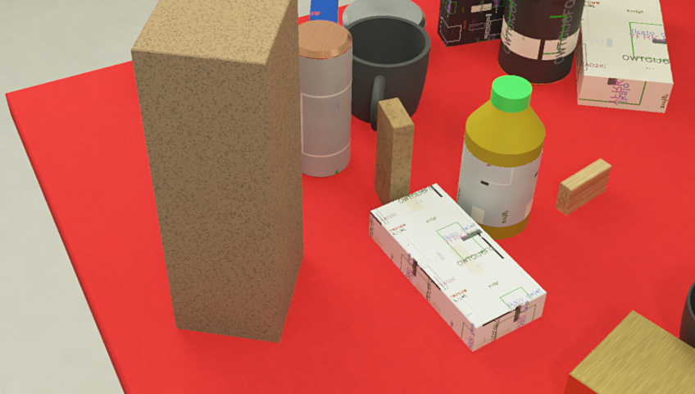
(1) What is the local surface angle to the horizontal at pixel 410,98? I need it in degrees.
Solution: 83°.
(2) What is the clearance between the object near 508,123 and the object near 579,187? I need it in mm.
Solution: 24 mm.
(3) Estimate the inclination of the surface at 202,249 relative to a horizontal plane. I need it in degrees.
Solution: 90°.
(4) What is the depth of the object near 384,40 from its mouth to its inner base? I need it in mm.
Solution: 69 mm.
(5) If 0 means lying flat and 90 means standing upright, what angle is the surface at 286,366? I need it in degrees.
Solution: 0°.
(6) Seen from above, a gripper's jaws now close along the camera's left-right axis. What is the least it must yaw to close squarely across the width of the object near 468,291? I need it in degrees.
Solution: 32°.
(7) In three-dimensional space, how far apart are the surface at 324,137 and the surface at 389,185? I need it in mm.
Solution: 71 mm.
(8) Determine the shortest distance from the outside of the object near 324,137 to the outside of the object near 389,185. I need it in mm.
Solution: 34 mm.
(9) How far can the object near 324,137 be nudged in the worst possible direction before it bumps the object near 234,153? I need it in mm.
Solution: 91 mm.
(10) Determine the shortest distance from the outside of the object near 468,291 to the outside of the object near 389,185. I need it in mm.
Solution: 5 mm.
